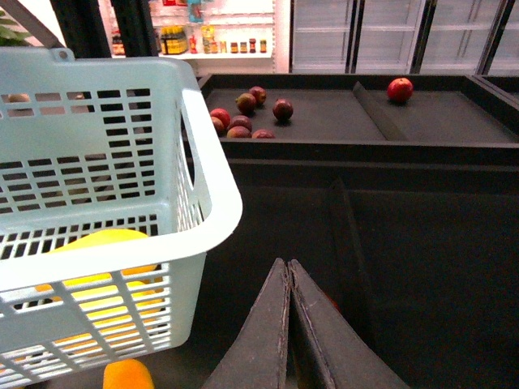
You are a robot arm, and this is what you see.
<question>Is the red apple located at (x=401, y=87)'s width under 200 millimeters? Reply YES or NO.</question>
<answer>YES</answer>
